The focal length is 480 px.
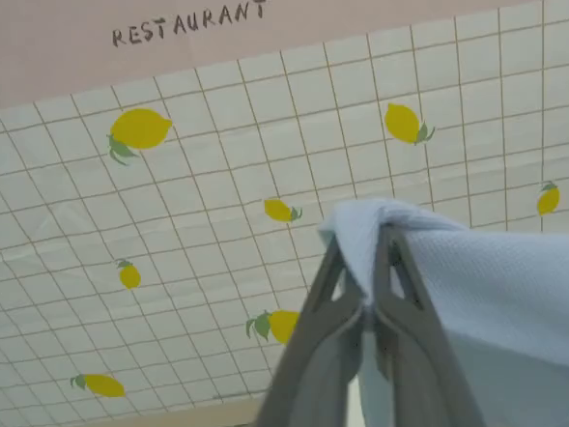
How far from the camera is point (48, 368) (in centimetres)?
80.2

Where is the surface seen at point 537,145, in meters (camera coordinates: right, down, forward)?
(0.320, -0.087, 0.557)

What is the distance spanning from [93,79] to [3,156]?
162mm

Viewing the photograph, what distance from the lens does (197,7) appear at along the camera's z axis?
0.512m

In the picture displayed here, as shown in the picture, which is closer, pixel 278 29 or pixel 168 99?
pixel 278 29

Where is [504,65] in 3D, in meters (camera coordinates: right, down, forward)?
(0.254, -0.173, 0.513)

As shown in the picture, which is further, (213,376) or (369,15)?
(213,376)

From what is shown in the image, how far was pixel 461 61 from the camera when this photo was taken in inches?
20.30

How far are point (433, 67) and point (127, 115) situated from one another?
0.362 metres

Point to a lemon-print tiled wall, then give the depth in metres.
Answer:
(195,185), 0.619 metres

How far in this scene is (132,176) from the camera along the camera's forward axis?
61.7 centimetres

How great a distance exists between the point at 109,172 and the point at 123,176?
16 millimetres

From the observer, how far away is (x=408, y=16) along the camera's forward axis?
498 millimetres

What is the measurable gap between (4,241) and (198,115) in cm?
33.4

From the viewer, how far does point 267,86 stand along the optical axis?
548mm

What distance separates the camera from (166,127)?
22.91 inches

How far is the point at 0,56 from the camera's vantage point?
55.4 cm

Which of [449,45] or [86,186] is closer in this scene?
[449,45]
